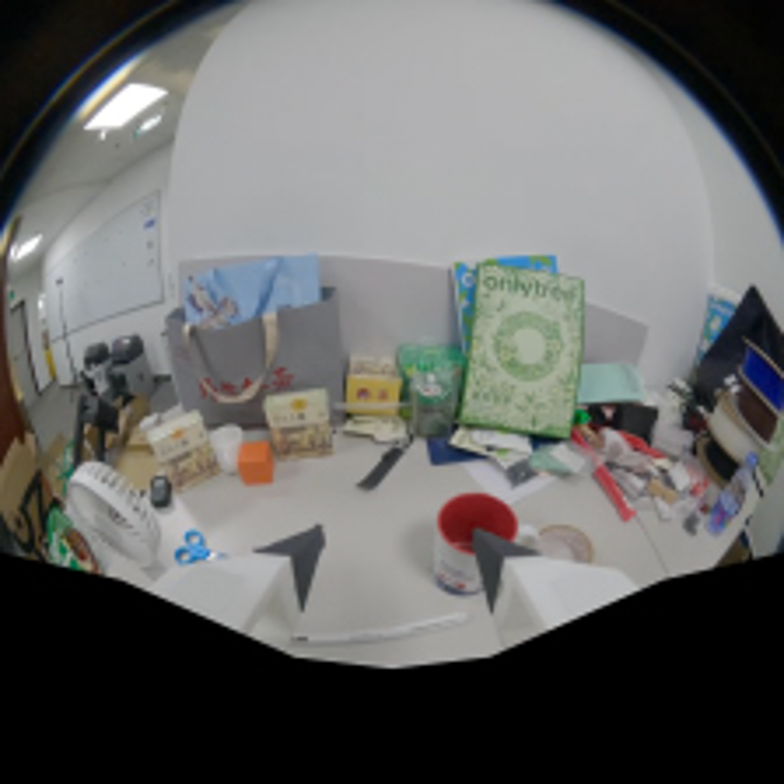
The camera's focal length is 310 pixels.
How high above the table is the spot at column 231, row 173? 0.515 metres
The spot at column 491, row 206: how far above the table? 0.409 metres
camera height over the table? 0.337 metres
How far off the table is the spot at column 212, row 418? 0.050 metres
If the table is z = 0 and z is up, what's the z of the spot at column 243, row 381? 0.128 metres
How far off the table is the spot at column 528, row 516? 0.000 metres
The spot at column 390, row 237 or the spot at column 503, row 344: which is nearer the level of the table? the spot at column 503, row 344
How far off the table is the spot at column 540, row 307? 0.232 metres
